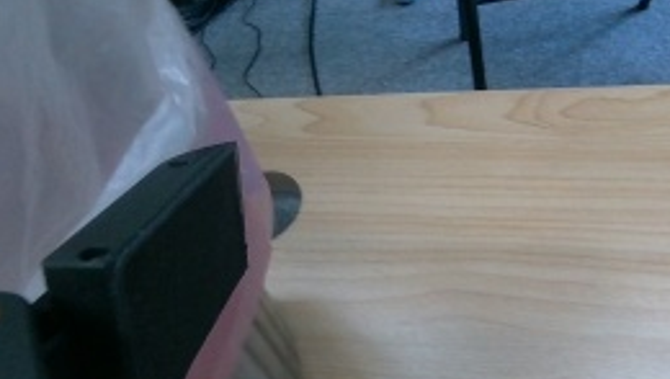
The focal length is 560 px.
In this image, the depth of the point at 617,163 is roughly 10.4 inches.
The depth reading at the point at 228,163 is 3.7 inches.
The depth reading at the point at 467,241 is 10.3 inches.
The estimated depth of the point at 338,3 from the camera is 59.3 inches.
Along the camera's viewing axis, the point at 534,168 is 10.9 inches out.
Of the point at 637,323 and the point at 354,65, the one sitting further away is the point at 354,65.
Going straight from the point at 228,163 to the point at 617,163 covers 9.1 inches.
